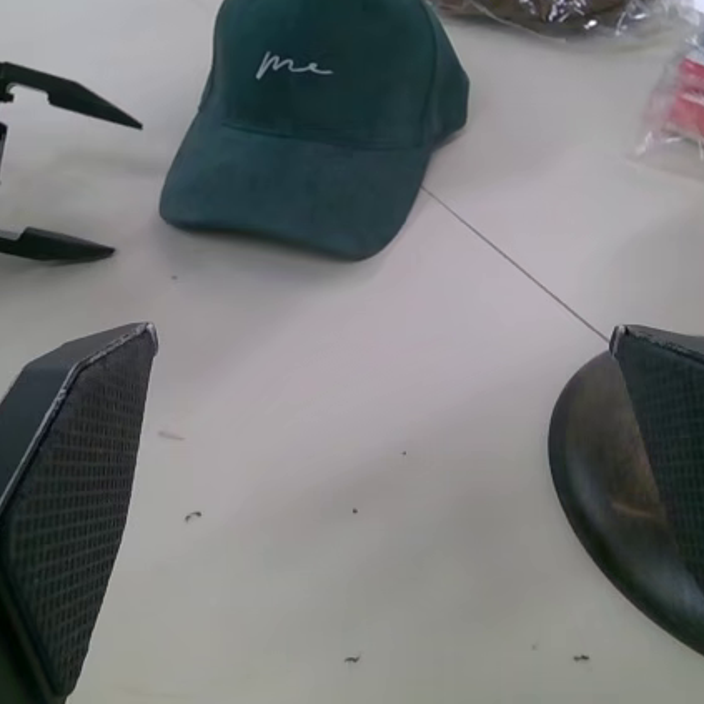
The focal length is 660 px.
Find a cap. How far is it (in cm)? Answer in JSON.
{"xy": [338, 84], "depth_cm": 40.1}
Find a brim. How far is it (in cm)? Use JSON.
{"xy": [335, 200], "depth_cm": 39.5}
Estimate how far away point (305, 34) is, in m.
0.39
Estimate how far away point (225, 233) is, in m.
0.41
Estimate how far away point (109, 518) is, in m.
0.08
